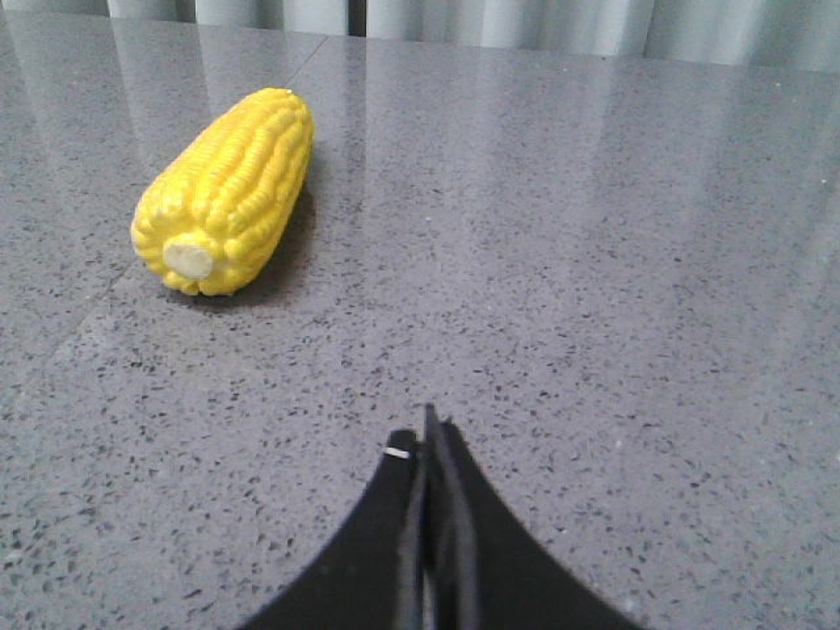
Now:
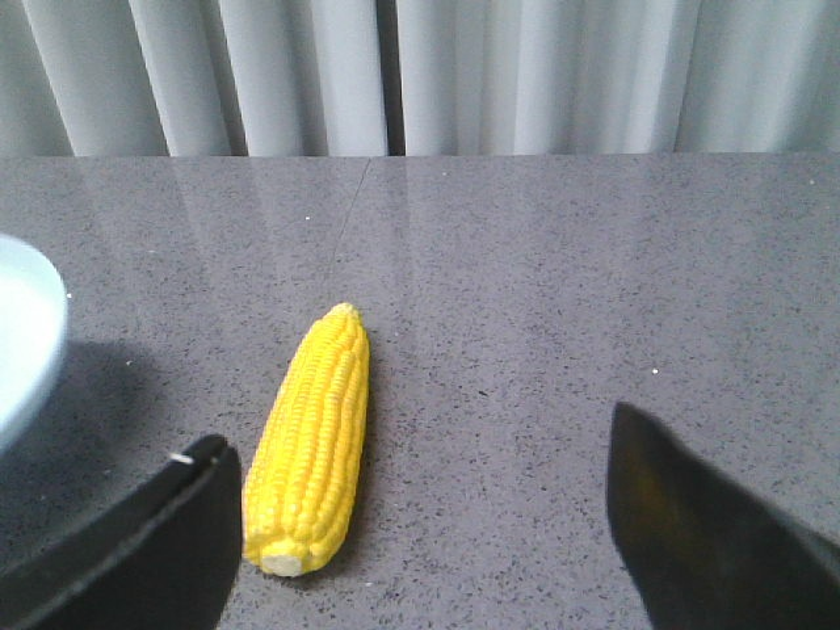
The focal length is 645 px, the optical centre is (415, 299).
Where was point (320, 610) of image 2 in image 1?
[232, 329]
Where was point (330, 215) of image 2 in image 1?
[280, 66]
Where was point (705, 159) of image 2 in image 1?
[673, 64]
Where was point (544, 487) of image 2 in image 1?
[500, 256]
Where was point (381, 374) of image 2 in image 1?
[324, 171]
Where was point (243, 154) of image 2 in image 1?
[191, 22]
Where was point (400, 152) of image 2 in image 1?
[361, 34]
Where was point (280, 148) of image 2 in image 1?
[232, 21]
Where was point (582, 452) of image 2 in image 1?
[543, 235]
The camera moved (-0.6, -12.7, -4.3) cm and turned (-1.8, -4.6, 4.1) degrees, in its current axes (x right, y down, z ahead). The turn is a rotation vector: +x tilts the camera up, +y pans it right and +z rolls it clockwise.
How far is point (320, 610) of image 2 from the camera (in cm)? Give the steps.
Match in image 1: (232, 329)
Lens distortion: small
Without the rotation = (232, 329) rotated by (1.8, 4.6, -4.1) degrees = (289, 319)
Shift in y = 319 - 610 = -291 px
Pixels from centre = 319 - 299 = 20 px
Depth = (focal length * move down - pixels from centre * move ahead) / shift = (645 * (-12.7) - 20 * (-4.3)) / (-291) = (-8191.5 - (-86)) / (-291) = -8105.5 / (-291) = 27.9 cm
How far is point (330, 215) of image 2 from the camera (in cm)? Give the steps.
Match in image 1: (280, 66)
Lens distortion: small
Without the rotation = (280, 66) rotated by (1.8, 4.6, -4.1) degrees = (315, 55)
Shift in y = 55 - 215 = -160 px
Pixels from centre = 55 - 299 = -244 px
Depth = (focal length * move down - pixels from centre * move ahead) / shift = (645 * (-12.7) - (-244) * (-4.3)) / (-160) = (-8191.5 - 1049.2) / (-160) = -9240.7 / (-160) = 57.8 cm
